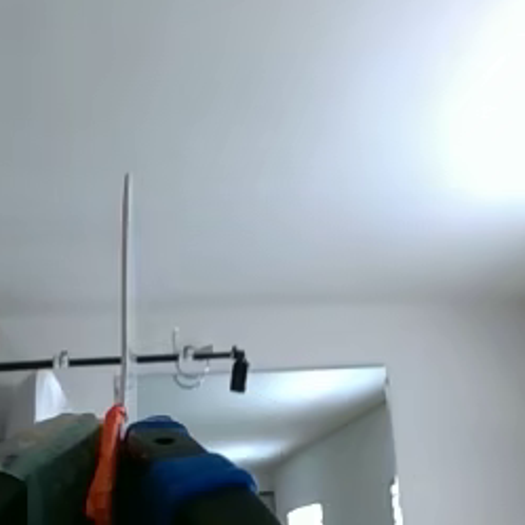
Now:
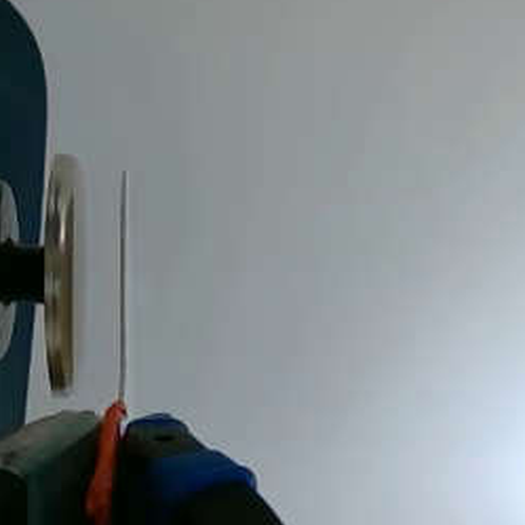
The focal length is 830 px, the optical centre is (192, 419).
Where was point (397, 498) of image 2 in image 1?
[362, 162]
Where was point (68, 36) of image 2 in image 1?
out of view
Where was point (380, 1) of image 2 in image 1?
out of view
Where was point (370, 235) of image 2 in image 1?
out of view
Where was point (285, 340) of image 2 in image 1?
out of view
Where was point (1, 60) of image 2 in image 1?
out of view
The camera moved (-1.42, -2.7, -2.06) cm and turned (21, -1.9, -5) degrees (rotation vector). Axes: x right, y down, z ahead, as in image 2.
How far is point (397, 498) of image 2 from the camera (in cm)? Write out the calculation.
In image 1: (362, 162)
Lens distortion: small
Corrected for the turn = (362, 162) rotated by (-21, 1.9, 5) degrees = (392, 489)
Parallax in y = 489 - 498 = -9 px, too small to triangulate
Depth by eye ~ 183.0 cm
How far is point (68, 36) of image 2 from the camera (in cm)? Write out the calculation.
In image 1: out of view, so can't triangulate
Depth by eye ~ 95.4 cm
